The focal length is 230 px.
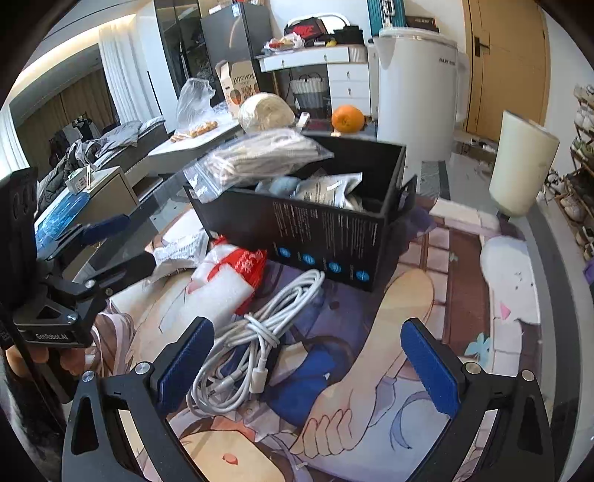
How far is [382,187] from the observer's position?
0.732 ft

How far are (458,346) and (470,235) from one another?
126 mm

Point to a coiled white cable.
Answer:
(253, 337)

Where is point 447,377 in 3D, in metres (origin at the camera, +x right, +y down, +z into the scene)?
(0.049, 0.042, 0.061)

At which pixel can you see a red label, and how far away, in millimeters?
[251,264], 173 millimeters

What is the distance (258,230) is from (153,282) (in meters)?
0.13

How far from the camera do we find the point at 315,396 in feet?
0.41

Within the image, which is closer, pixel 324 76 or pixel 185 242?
pixel 185 242

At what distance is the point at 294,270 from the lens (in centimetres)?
19.2

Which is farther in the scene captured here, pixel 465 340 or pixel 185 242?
pixel 185 242

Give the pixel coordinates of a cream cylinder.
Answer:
[524,167]

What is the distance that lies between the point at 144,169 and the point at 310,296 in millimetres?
1912

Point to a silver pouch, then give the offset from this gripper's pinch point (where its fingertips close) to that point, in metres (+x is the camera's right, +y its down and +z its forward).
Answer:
(327,189), offset (0.017, -0.101, 0.084)

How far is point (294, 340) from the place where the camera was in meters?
0.15

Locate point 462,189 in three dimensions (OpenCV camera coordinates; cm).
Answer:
(21.4, -9.3, 25.4)

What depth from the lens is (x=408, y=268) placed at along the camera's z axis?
7.07 inches

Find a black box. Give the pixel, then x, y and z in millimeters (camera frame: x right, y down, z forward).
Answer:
(327, 237), at (12, -12, 147)

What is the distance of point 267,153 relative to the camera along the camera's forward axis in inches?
6.77

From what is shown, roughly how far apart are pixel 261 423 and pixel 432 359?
109mm

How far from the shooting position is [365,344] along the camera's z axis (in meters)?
0.14

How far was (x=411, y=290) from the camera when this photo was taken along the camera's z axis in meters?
0.17

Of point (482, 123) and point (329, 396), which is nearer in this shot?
point (329, 396)
